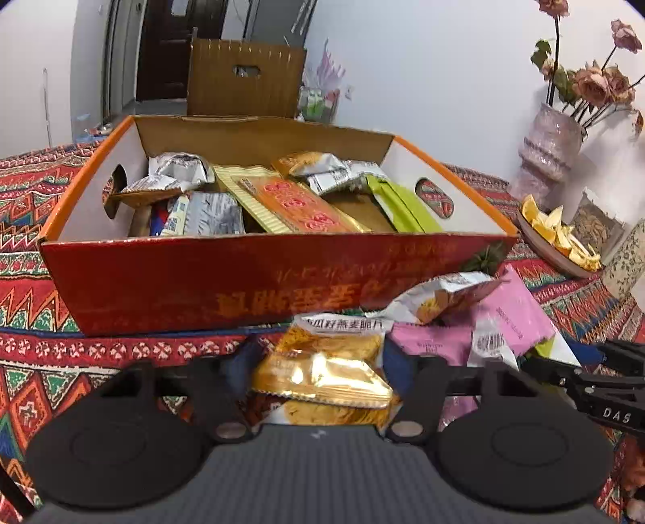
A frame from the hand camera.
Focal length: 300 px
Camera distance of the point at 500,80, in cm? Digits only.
66.8
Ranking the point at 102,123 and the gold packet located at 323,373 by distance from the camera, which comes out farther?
point at 102,123
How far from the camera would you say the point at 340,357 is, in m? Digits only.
0.137
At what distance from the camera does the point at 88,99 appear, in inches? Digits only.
71.4
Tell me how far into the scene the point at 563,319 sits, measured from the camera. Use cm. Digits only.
25.8
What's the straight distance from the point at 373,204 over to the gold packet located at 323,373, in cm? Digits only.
24.0
